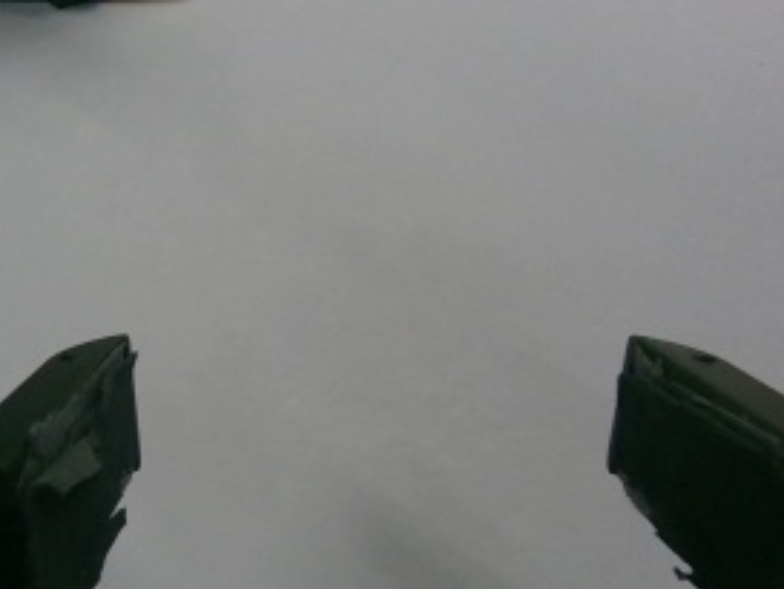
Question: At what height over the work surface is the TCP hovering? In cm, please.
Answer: 5.6

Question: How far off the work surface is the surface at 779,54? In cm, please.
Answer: 0.0

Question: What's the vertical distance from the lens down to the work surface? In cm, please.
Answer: 15.5

